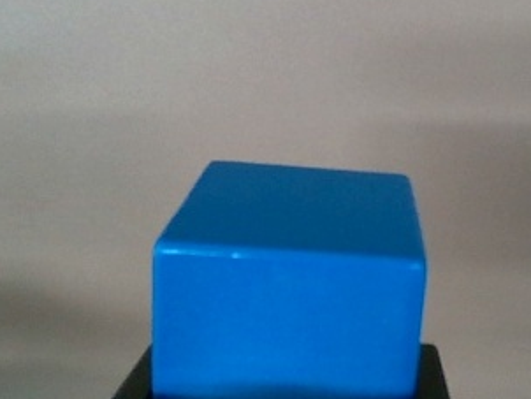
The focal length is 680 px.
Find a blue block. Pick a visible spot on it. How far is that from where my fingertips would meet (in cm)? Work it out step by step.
Where the fingertips would meet: pixel (295, 382), depth ≈ 16.4 cm
Blue block: pixel (287, 268), depth ≈ 12.8 cm
Forward = object depth - fingertip depth = 12.8 - 16.4 = -3.6 cm
Right of the fingertips ≈ 0.1 cm
Down from the fingertips ≈ -3.5 cm
Straight-line distance = √(forward² + right² + down²) = √((-3.6)² + 0.1² + (-3.5)²) = 5.0 cm
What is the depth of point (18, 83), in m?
0.358
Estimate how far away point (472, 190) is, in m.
0.347
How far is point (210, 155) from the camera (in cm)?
35.7
